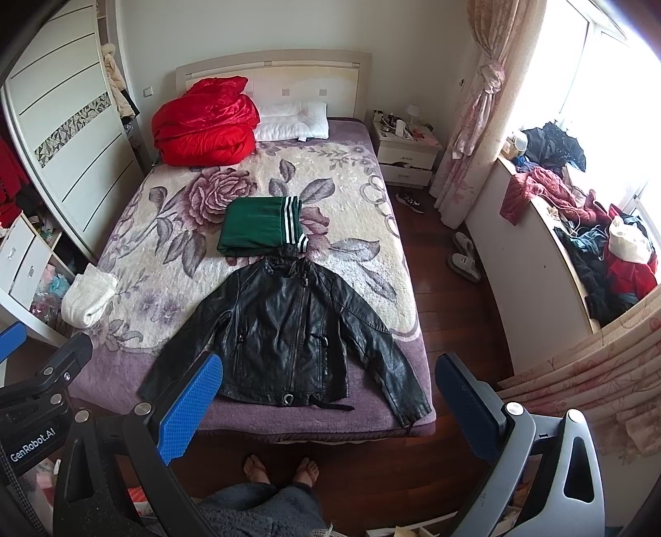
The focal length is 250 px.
What is the depth value of the spot at pixel (423, 214) in feet?
5.8
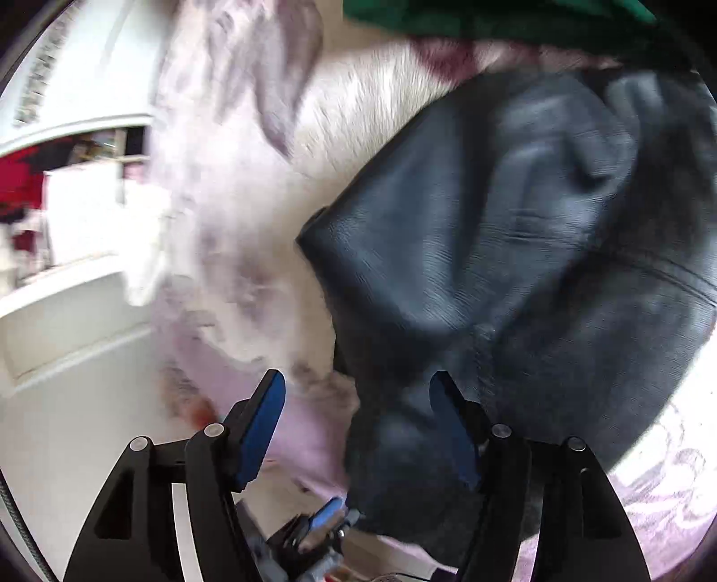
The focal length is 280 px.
What is the depth value of the jacket @ (515, 246) in feet?
0.3
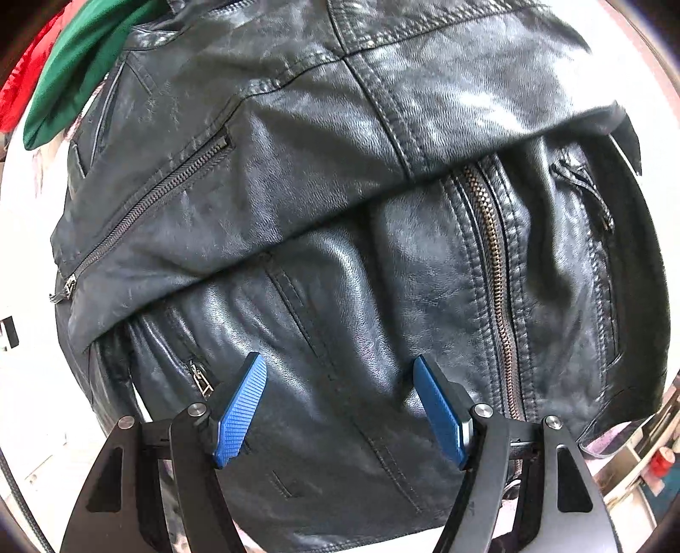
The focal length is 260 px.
What is the depth value of the spot at pixel (203, 425) in feet?
0.2
